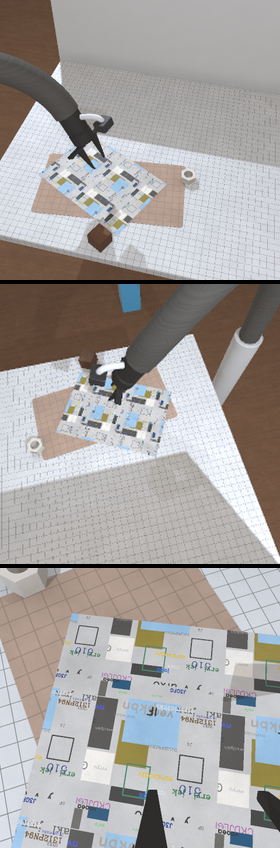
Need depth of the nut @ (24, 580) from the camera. Approx. 22.1 cm
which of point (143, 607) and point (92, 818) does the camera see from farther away Point (143, 607)
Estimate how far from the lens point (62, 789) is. Approx. 18.8 cm
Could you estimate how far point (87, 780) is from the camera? Approx. 19.0 cm
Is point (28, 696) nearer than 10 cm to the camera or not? No
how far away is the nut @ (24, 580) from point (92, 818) Approx. 21.6 cm
